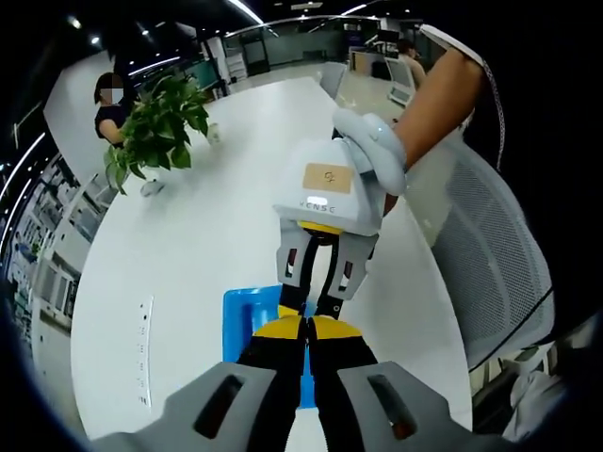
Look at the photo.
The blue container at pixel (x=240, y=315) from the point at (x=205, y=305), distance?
83 mm

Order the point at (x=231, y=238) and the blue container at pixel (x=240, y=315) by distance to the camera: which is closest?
the blue container at pixel (x=240, y=315)

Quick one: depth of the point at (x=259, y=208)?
427 mm

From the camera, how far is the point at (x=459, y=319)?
264 mm

